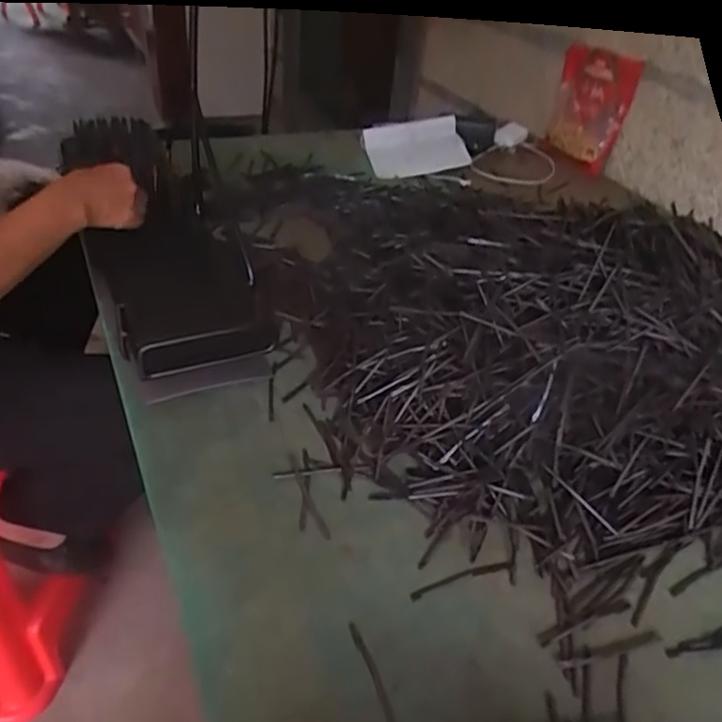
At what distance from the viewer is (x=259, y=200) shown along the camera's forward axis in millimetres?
1069

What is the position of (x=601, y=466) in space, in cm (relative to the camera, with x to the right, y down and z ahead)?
(24.3, 10.6, 63.8)

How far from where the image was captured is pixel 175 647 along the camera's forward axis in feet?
3.520

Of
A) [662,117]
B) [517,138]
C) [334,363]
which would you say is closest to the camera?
[334,363]

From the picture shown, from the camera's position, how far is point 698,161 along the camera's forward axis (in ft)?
3.714

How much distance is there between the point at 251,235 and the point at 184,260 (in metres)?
0.116

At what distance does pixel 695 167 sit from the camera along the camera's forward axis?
1139 millimetres

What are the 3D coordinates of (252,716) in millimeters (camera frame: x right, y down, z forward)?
(-77, 254, 451)

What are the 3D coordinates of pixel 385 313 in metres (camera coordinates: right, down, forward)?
(0.030, -0.056, 0.755)

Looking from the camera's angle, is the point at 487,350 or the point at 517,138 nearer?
the point at 487,350

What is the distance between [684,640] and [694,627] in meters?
0.018

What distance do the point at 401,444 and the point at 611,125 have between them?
92.1 centimetres

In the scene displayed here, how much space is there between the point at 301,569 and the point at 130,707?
0.669 m

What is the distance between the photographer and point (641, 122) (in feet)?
3.830

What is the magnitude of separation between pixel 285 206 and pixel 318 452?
1.702 ft

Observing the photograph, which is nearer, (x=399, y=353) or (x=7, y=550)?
(x=399, y=353)

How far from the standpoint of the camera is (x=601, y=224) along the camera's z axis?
25.99 inches

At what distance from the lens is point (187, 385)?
0.715 meters

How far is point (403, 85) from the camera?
73.65 inches

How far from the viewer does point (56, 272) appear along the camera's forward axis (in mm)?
979

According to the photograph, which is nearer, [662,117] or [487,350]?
[487,350]

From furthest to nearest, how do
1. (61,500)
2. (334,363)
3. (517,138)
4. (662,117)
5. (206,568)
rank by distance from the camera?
(517,138) → (662,117) → (61,500) → (334,363) → (206,568)

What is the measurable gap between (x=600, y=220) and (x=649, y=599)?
37.5 cm
